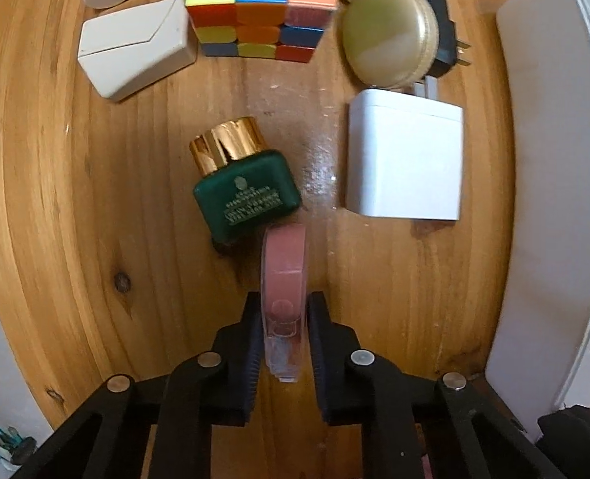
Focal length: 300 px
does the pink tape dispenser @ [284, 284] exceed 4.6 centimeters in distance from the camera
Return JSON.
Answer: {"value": true}
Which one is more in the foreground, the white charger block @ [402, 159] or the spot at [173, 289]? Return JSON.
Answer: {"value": "white charger block @ [402, 159]"}
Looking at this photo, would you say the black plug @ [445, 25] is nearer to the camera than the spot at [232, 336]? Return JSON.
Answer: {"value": false}
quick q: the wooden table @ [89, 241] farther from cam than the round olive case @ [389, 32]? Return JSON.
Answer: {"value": true}
